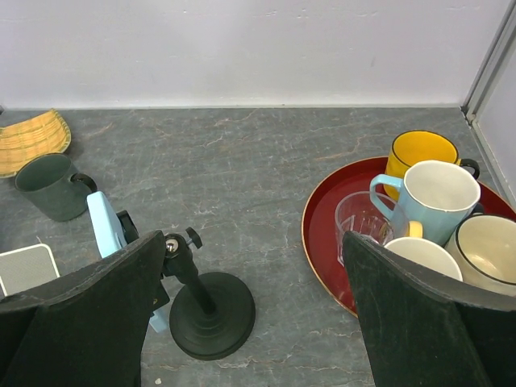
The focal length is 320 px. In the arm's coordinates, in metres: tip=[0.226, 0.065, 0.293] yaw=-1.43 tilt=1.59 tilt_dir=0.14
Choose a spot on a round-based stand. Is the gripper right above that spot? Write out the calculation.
Round-based stand: at (212, 336)
Spot straight below the gripper: (284, 375)
Offset right in the picture ≈ -0.084 m
Offset up in the picture ≈ 0.041 m
Picture right, in the arm's axes = (cos(yaw), sin(yaw)) = (cos(-1.43), sin(-1.43)) = (0.140, -0.990)
Picture up, in the arm's axes = (-sin(yaw), cos(yaw)) = (0.990, 0.140)
Move = offset right * picture right + offset up * picture up = -0.084 * (0.140, -0.990) + 0.041 * (0.990, 0.140) = (0.029, 0.089) m
New position = tip + move = (0.226, 0.065) + (0.029, 0.089) = (0.255, 0.154) m
Distance to move = sqrt(0.029^2 + 0.089^2) = 0.094 m
Lined up (within 0.02 m)? 0.094 >= 0.02, so no
